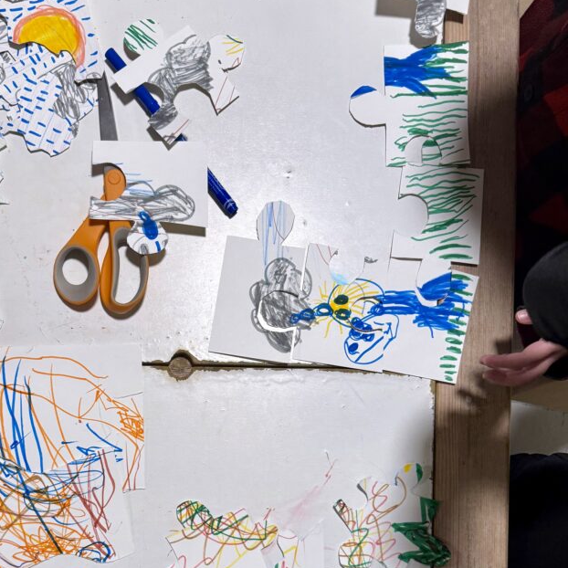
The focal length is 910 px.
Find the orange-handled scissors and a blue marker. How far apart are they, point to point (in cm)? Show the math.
Orange-handled scissors: pixel (93, 236), depth ≈ 71.0 cm
Blue marker: pixel (155, 106), depth ≈ 71.0 cm
Difference in the image plane ≈ 11.3 cm
Depth difference = 71.0 − 71.0 = 0.0 cm
Straight-line distance = √(difference in the image plane² + depth difference²) = √(11.3² + 0.0²) = 11.3 cm
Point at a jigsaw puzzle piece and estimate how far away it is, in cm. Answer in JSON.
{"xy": [262, 291], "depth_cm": 70.9}
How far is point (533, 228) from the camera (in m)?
0.777
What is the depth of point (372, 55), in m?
0.711
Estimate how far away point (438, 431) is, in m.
0.710
